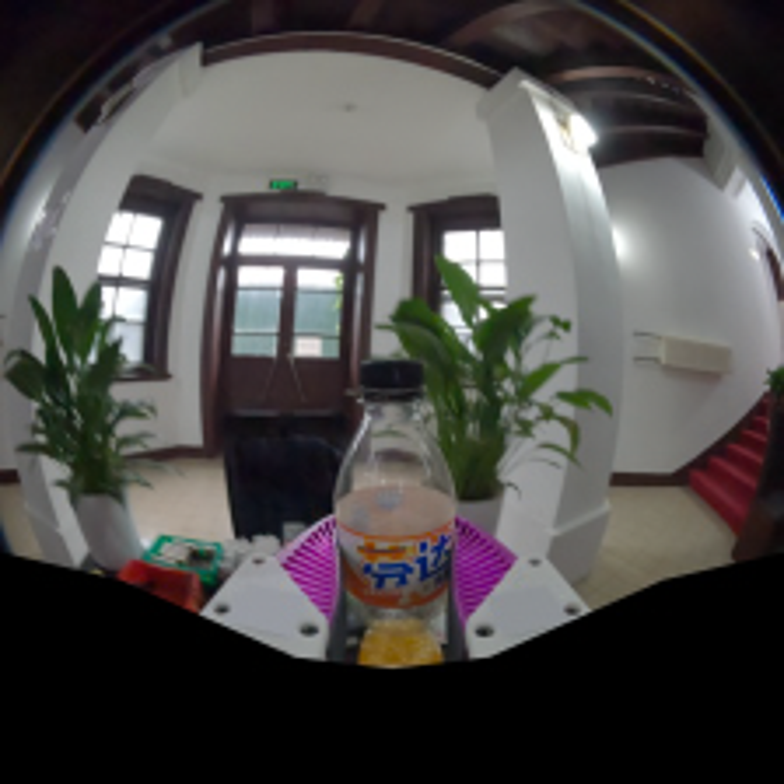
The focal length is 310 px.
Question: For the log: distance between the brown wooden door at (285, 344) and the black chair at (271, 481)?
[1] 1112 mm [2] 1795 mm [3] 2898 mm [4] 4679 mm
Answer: [3]

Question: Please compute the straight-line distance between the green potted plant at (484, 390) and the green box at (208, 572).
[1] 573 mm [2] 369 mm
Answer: [1]

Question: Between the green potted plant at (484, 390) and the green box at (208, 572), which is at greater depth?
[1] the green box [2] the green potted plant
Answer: [2]

